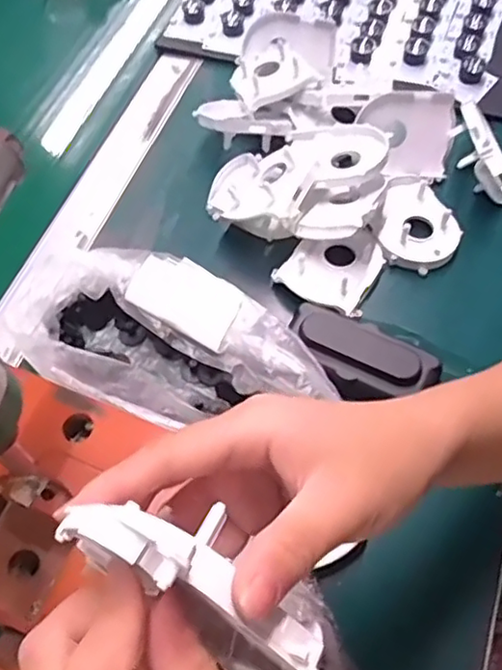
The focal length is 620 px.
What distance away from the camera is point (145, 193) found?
1.749ft

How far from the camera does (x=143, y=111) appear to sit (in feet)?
1.948

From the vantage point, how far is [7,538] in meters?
0.344

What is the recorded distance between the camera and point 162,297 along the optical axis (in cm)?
44.0

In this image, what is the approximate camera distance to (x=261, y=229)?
501 mm

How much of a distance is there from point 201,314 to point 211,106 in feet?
0.699

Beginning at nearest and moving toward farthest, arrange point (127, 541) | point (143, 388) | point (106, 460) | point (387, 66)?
point (127, 541)
point (106, 460)
point (143, 388)
point (387, 66)

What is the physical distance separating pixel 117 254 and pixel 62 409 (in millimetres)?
142

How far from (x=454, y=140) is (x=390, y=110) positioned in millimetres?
58

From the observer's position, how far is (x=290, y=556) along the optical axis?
0.621ft

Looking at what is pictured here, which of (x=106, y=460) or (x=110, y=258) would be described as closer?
(x=106, y=460)

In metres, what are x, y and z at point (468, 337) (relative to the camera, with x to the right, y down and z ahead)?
(0.156, 0.003, 0.456)

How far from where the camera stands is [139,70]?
0.618 meters

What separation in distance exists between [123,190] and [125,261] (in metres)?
0.103

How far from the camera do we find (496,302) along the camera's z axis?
47.2 cm

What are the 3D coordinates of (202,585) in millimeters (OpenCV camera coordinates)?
(-14, 74, 181)

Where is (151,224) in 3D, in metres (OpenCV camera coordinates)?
(-0.083, -0.091, 0.520)

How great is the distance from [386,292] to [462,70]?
237 millimetres

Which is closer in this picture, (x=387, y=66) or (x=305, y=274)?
(x=305, y=274)

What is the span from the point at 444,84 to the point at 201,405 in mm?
374

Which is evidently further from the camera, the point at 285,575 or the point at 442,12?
the point at 442,12

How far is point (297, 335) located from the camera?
1.417 ft

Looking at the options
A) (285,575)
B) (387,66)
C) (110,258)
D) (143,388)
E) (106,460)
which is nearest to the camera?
(285,575)
